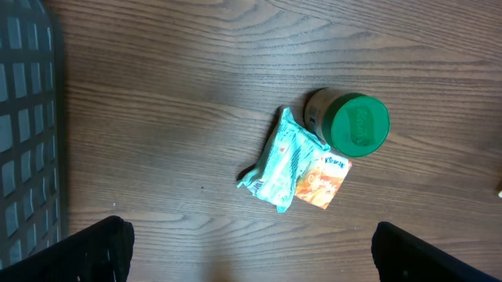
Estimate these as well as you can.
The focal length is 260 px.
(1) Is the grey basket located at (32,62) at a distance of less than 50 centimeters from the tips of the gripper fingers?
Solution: yep
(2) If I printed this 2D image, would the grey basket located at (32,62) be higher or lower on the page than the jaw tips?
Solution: higher
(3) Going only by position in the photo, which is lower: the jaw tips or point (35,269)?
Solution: point (35,269)
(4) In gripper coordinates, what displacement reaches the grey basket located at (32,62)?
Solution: 18.2 centimeters left, 3.9 centimeters up, 14.6 centimeters forward
